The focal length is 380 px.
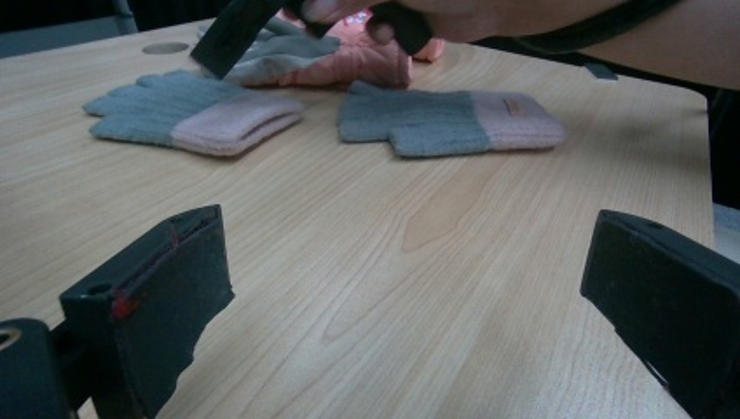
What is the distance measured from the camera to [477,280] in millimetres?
170

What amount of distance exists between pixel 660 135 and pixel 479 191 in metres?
0.182

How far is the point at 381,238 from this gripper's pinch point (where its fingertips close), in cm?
7.6

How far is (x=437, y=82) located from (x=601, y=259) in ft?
1.017

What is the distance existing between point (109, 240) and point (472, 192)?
0.630 ft

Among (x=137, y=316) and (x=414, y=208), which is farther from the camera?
(x=414, y=208)

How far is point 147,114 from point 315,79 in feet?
0.447

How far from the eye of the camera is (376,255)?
180 millimetres

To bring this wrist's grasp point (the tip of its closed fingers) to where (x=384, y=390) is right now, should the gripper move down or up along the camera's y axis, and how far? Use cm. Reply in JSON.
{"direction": "down", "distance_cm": 5.4}

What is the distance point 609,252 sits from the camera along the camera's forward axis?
8.4 centimetres

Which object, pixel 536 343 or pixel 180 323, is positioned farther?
pixel 536 343

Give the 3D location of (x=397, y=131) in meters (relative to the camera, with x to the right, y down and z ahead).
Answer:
(0.018, -0.053, 0.258)

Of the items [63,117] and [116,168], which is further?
[63,117]

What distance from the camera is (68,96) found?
1.033 feet

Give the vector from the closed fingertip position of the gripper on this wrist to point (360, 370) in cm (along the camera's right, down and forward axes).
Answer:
(-1.3, 5.0, 2.1)

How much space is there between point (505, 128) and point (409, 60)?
115 mm

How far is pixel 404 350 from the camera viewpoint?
141mm

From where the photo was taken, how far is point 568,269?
0.176 meters

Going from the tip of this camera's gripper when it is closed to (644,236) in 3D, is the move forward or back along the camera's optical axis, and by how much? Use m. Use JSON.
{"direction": "back", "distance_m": 0.039}

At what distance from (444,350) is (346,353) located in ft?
0.120

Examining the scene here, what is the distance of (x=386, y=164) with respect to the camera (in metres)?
0.244

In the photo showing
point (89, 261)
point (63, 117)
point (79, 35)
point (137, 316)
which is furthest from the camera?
point (79, 35)

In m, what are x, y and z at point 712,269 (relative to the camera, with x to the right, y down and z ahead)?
(0.058, 0.010, 0.063)

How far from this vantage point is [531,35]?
0.259 meters

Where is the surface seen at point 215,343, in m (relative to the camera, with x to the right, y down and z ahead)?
(-0.058, 0.050, 0.141)

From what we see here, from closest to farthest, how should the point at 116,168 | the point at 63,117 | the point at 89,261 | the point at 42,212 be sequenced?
the point at 89,261
the point at 42,212
the point at 116,168
the point at 63,117

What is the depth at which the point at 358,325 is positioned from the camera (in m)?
0.149
